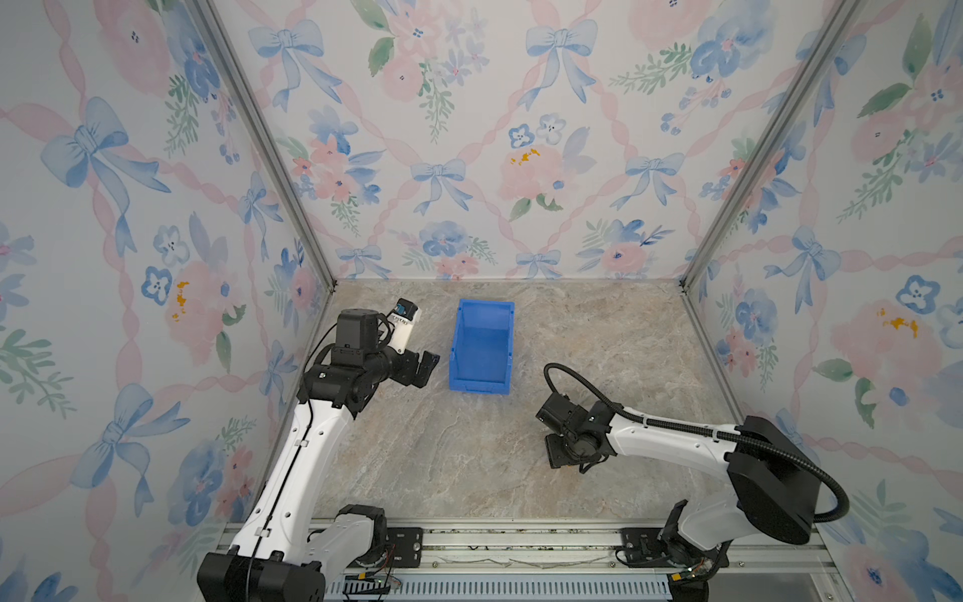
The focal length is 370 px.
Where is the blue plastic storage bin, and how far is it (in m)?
(488, 326), 1.108 m
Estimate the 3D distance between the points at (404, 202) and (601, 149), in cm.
53.3
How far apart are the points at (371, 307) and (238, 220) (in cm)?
42.6
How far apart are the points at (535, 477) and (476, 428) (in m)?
0.180
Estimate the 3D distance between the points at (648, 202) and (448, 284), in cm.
63.8
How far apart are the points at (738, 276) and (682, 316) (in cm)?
18.6
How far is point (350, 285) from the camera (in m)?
1.224
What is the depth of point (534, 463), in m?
0.866
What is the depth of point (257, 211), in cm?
89.3
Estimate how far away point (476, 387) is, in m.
0.940
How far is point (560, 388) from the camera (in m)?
0.987
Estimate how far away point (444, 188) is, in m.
1.011
